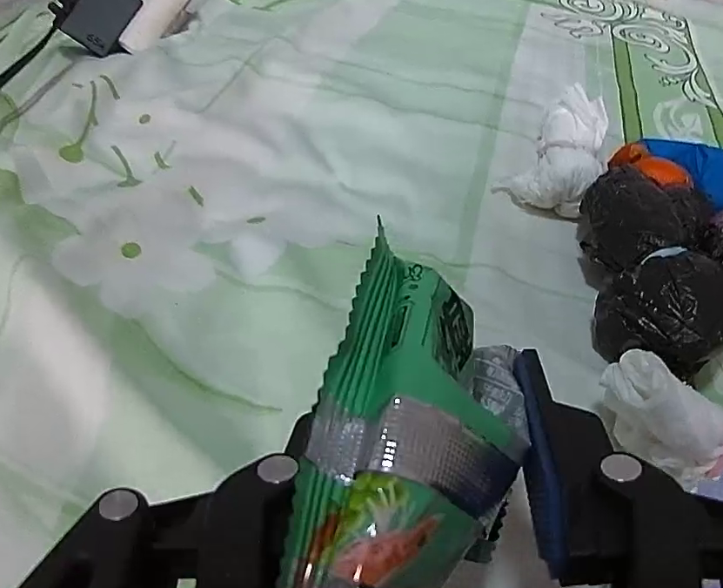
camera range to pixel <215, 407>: 18 cm
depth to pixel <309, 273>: 23 cm
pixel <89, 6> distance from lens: 35 cm
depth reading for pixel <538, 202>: 27 cm
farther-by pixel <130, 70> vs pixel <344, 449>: 24 cm
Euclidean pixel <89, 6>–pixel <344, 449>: 42 cm
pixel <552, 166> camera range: 26 cm
